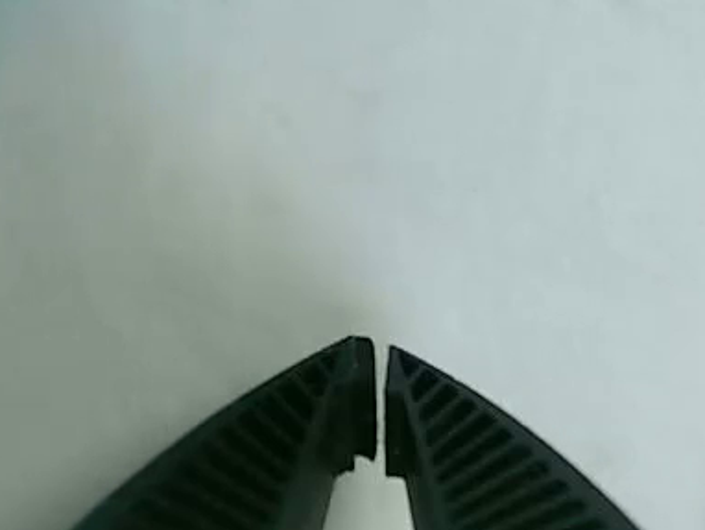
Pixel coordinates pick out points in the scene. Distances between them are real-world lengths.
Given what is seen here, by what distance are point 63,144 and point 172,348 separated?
0.039m

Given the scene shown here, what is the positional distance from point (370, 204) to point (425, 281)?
0.054 feet

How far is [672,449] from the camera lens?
0.137 metres

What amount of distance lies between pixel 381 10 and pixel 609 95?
0.141 feet

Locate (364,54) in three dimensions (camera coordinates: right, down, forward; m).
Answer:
(0.002, -0.037, 0.145)

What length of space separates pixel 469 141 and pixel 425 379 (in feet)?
0.148

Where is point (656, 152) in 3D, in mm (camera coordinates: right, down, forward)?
(53, -20, 141)

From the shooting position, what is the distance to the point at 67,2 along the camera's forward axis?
0.148 m

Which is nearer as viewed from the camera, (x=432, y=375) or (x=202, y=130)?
(x=432, y=375)

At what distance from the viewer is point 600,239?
0.140 meters

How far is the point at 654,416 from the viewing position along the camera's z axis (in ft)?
0.451

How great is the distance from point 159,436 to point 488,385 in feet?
0.180

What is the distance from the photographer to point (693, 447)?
0.448 feet

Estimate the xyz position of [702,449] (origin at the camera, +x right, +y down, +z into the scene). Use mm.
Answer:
(59, 31, 137)

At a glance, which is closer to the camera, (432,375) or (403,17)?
(432,375)

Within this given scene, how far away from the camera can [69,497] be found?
0.460ft

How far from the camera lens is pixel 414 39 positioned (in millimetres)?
145

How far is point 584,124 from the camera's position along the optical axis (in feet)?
0.466

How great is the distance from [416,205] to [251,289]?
0.102 feet

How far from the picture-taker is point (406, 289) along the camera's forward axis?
0.463 feet
